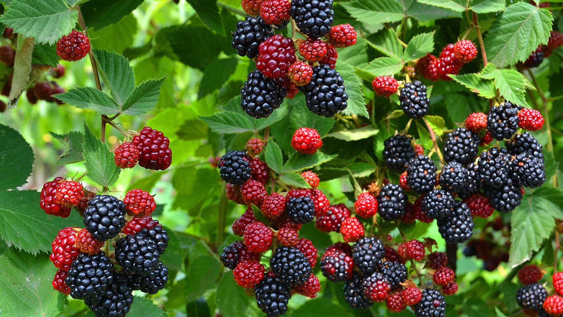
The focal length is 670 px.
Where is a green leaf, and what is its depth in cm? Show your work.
Position in the image: (89, 100)
Opposite edges: (53, 95), (119, 107)
Apparent size = √((119 − 53)² + (107 − 95)²) = 67 px
Actual size ≈ 3.8 cm
Distance = focal length × actual size / apparent size = 670 × 3.8 / 67 = 38.0 cm
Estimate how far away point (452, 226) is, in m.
0.450
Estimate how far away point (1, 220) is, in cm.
42.5
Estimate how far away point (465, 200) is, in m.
0.465
